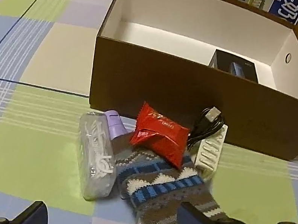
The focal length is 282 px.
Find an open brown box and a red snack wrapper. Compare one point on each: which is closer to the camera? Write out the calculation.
Open brown box: at (195, 110), depth ≈ 35.9 cm
Red snack wrapper: at (157, 135), depth ≈ 29.3 cm
Compare the depths: 29.3 < 35.9
Answer: red snack wrapper
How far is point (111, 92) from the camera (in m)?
0.368
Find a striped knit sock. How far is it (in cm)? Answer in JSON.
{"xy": [159, 197], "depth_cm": 27.3}
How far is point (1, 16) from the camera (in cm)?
49.8
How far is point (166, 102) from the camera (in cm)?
35.8
